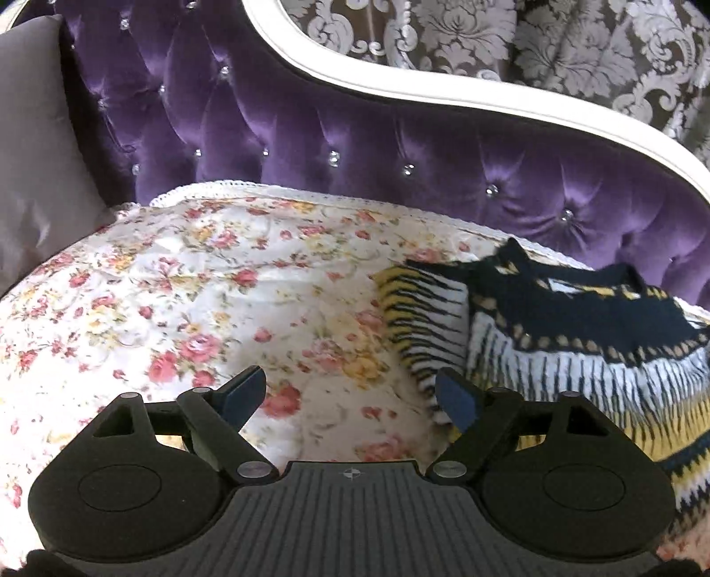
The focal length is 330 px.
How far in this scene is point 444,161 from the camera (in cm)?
33.0

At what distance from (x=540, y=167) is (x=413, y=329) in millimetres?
240

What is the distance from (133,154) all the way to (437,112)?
1.351 feet

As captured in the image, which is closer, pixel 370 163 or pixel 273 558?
pixel 273 558

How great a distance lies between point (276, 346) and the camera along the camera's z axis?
215 millimetres

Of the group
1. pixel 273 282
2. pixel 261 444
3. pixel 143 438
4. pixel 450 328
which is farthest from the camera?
pixel 273 282

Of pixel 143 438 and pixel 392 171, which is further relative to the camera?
pixel 392 171

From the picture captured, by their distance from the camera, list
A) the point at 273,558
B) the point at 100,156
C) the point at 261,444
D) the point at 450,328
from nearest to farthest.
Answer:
1. the point at 273,558
2. the point at 261,444
3. the point at 450,328
4. the point at 100,156

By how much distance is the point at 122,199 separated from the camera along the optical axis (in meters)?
0.388

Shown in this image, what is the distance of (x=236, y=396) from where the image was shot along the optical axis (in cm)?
11.5

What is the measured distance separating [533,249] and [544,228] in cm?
3.3

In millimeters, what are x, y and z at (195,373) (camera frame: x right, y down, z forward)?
(-99, 49, 191)

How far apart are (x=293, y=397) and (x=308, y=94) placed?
0.338m

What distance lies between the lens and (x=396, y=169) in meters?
0.355

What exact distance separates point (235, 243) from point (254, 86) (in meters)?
0.212

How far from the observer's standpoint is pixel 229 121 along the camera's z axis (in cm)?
35.6

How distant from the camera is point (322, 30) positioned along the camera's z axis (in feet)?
1.029

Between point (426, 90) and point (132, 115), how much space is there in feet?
1.276

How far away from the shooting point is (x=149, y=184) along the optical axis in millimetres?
394

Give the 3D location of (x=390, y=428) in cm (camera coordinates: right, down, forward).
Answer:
(2.3, 7.6, 17.7)

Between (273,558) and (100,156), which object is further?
(100,156)

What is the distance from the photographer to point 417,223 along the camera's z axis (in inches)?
13.08

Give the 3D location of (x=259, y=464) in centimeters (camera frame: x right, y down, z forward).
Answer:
(-1.8, 3.4, 5.9)
